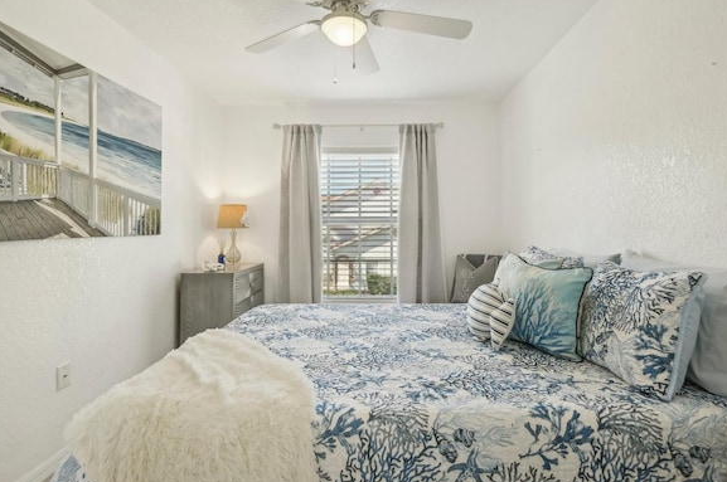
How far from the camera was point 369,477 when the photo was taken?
3.54 ft

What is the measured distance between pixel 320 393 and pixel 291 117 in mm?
3266

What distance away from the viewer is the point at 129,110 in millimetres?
2540

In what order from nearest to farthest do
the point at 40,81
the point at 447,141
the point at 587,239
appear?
1. the point at 40,81
2. the point at 587,239
3. the point at 447,141

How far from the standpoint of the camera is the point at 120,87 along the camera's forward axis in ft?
8.03

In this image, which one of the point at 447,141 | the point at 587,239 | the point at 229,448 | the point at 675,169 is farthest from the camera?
the point at 447,141

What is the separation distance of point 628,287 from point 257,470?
4.41 feet

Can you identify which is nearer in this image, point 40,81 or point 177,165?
point 40,81

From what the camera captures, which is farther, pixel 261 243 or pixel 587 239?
pixel 261 243

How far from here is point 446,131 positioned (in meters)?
3.89

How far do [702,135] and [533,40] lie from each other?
148 centimetres

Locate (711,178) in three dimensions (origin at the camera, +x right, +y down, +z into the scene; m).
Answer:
(1.30, -0.24, 1.42)

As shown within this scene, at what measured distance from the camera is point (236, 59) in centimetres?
290

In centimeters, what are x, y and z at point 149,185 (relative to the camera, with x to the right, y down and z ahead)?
(-150, -39, 275)

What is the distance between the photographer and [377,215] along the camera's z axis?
4.04 m

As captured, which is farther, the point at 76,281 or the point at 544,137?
the point at 544,137

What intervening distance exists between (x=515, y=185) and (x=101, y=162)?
315cm

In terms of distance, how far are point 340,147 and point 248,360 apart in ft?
9.25

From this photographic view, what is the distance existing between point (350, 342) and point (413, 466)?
2.53ft

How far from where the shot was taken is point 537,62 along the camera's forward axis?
292cm

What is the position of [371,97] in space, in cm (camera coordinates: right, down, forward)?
(7, -138, 370)

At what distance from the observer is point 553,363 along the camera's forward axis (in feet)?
4.93

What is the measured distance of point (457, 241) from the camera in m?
3.90
